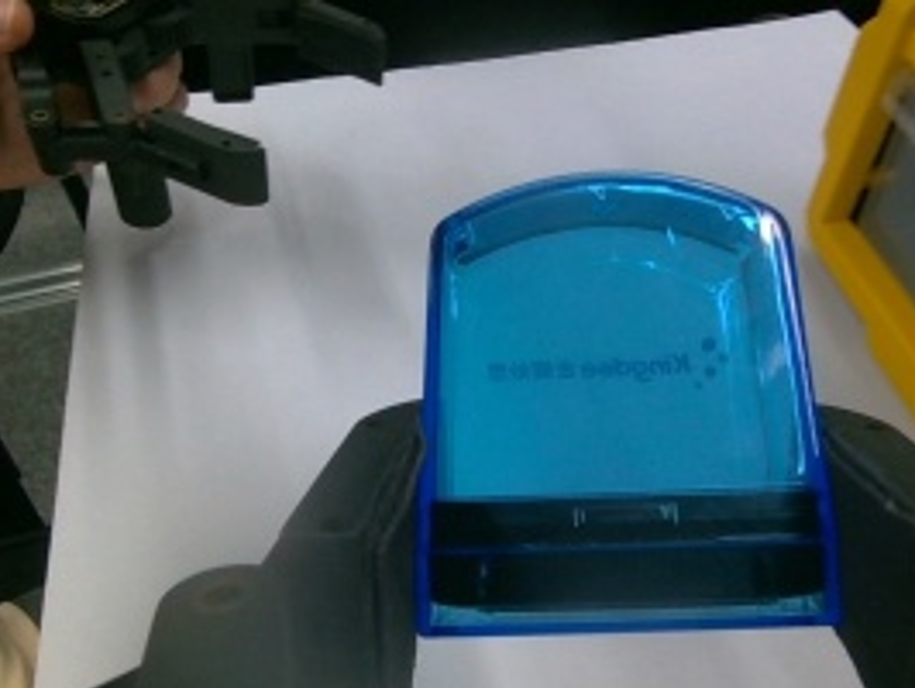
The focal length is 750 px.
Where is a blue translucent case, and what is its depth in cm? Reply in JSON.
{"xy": [624, 486], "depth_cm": 8.1}
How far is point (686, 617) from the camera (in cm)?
8.0
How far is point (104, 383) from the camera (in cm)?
32.3
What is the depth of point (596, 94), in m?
0.466
